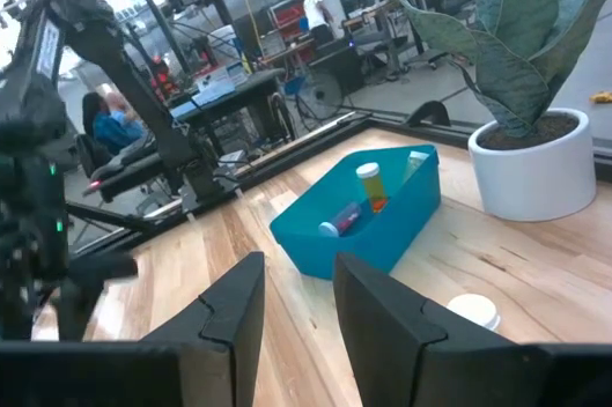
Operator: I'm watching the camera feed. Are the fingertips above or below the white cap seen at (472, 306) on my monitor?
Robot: above
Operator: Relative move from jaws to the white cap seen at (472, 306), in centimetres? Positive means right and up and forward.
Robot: [11.5, -8.3, 9.2]
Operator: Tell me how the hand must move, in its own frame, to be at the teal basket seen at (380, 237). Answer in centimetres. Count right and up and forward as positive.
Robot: [9.7, -9.9, 22.0]
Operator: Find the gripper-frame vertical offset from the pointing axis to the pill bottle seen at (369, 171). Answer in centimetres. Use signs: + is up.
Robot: -6.5
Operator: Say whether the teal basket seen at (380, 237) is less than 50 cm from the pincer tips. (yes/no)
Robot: yes
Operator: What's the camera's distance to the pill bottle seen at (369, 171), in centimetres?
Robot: 43.1
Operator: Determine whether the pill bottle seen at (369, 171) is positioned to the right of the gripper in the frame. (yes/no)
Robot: yes
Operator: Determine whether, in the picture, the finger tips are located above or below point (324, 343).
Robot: above
